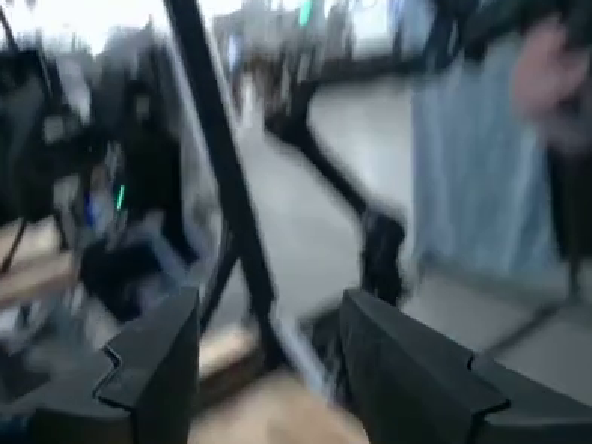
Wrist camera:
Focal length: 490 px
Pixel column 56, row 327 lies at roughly 194.9 cm from the camera.
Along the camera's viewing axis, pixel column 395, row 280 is 88.9 cm out.
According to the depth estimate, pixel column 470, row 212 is 265.4 cm from the camera.
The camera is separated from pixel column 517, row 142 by 232.9 cm.
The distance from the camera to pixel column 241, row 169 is 67.6 cm.
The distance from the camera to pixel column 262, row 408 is 73.1 cm.
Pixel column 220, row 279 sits 70.4 cm from the camera.
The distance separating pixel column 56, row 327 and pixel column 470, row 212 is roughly 209.3 cm.
